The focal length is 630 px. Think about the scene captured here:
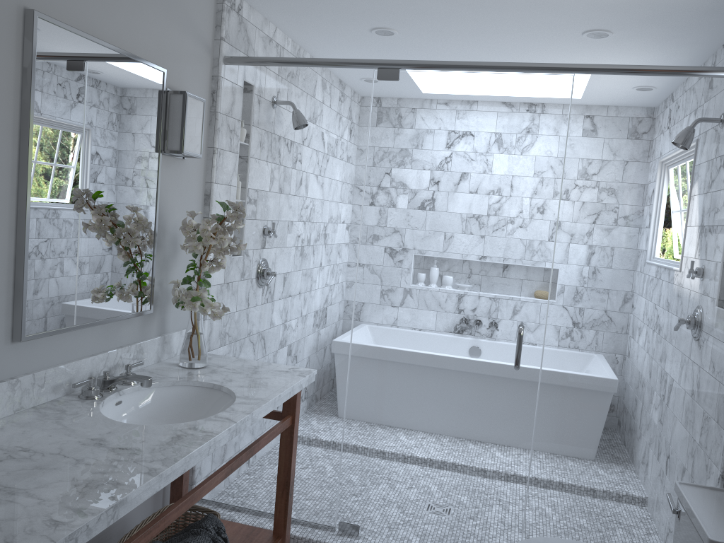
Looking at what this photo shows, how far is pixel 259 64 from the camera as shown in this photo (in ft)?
9.34

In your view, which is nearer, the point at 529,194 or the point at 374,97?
the point at 529,194

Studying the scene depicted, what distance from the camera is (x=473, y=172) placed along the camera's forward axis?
23.7 feet

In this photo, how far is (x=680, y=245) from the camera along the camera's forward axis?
20.7ft

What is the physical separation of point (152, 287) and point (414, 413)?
3.63 m

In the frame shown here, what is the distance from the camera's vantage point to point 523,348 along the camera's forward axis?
6.34 metres

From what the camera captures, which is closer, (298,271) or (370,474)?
(370,474)

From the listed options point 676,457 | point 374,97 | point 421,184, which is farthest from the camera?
point 374,97

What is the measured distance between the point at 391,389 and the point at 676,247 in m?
3.27

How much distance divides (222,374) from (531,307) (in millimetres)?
4594

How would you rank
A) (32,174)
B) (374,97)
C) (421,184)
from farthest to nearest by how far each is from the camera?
(374,97), (421,184), (32,174)

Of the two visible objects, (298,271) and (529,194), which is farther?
(529,194)

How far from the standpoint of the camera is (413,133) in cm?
758

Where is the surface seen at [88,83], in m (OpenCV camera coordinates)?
(-0.90, -0.62, 2.06)

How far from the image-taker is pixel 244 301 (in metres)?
5.69

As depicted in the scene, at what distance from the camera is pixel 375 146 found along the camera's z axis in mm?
7649

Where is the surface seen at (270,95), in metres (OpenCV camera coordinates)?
(-0.99, -1.90, 6.75)

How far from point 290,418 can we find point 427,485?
2.64 meters

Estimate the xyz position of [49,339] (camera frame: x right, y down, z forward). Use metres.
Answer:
(-1.02, 0.22, 2.04)

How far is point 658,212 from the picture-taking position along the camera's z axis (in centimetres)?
655

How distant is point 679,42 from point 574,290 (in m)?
3.77

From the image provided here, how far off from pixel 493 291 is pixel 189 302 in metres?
4.67

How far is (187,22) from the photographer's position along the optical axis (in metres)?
2.64
